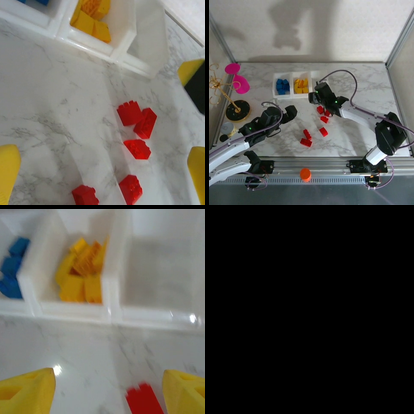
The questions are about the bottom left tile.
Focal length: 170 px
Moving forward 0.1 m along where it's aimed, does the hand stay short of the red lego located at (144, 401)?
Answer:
No
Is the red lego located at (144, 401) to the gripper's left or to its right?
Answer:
Right, I think.
